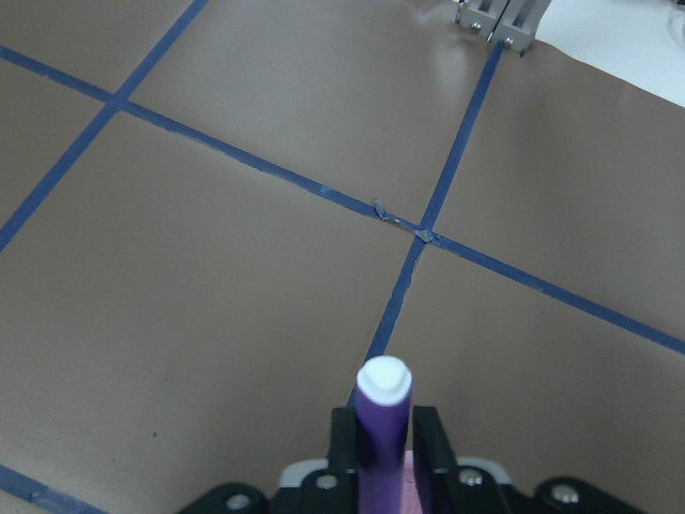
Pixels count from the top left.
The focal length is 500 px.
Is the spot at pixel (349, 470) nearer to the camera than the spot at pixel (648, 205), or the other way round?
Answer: the spot at pixel (349, 470)
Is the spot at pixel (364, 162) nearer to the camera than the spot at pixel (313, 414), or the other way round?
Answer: the spot at pixel (313, 414)
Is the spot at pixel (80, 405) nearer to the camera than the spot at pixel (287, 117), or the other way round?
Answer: the spot at pixel (80, 405)
